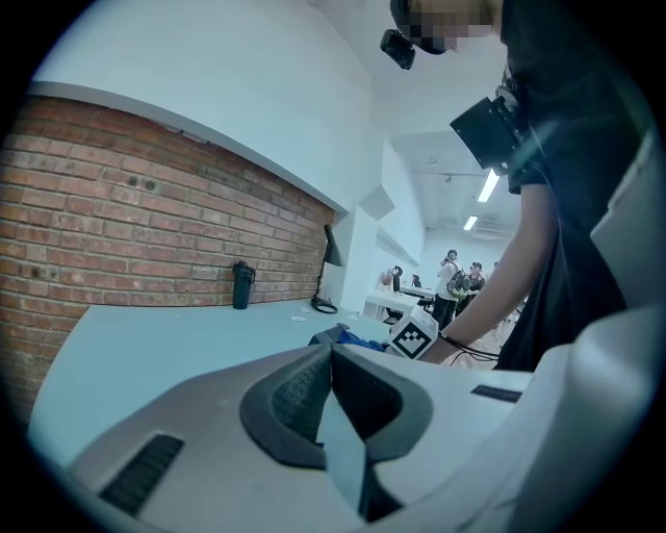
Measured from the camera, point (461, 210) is 3647 mm away.
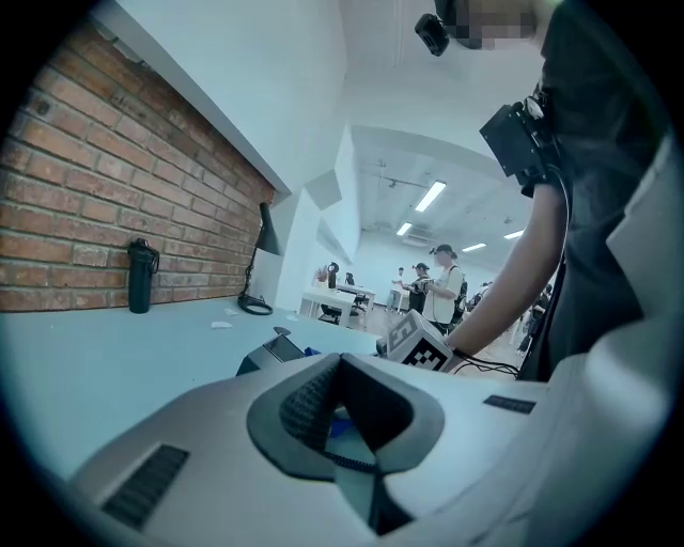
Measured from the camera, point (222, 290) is 701 mm away.
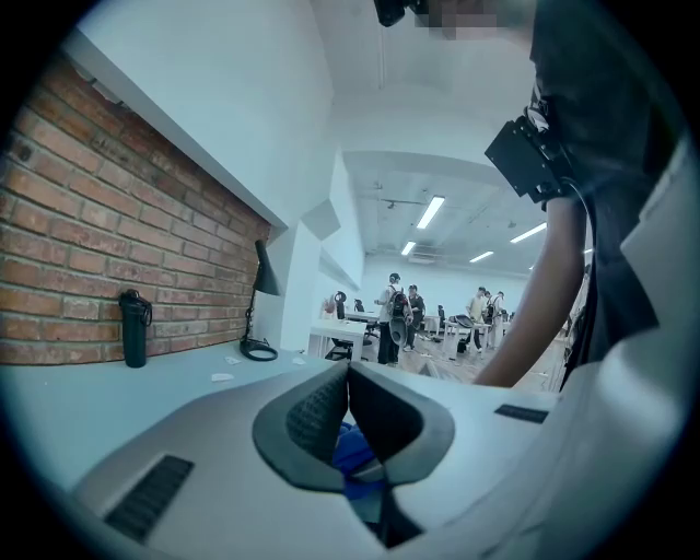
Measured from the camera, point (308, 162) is 1001 mm away.
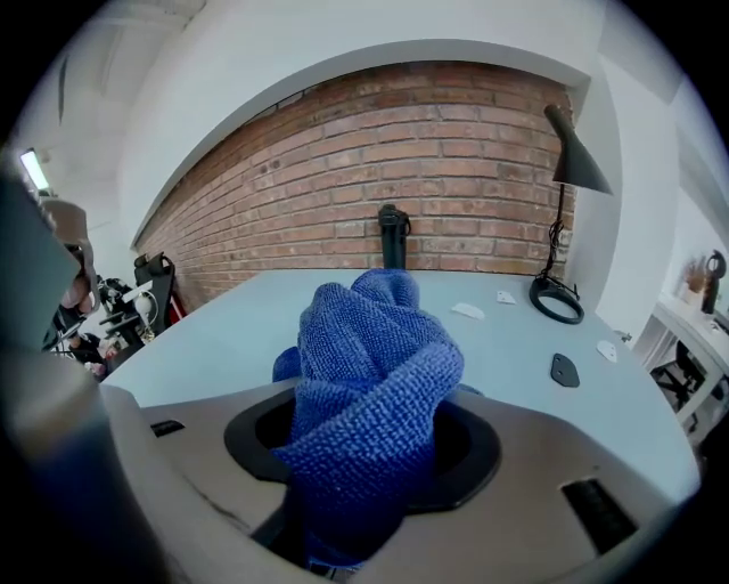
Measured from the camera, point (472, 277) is 484 mm away.
